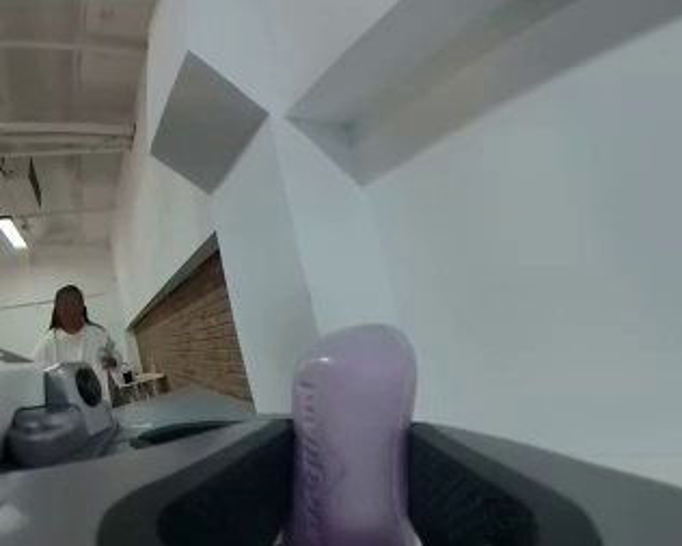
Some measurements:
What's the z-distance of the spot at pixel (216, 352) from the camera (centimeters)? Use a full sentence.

The distance from the camera to the spot at pixel (216, 352) comes out to 158.6 cm.

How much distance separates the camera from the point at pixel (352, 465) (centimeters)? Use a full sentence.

Along the camera's viewing axis, the point at pixel (352, 465) is 8.9 cm out.

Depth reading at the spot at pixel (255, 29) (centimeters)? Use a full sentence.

Looking through the camera, the spot at pixel (255, 29) is about 60.3 cm away.

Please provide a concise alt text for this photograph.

A gripper holds a pale purple object near a white surface, with a person standing in the background of a bright room.

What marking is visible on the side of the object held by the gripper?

Raised, embossed lettering

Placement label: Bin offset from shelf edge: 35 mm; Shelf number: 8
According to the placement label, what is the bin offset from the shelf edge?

35 mm

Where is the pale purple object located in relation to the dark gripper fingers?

The pale purple object is between the two dark gripper fingers.

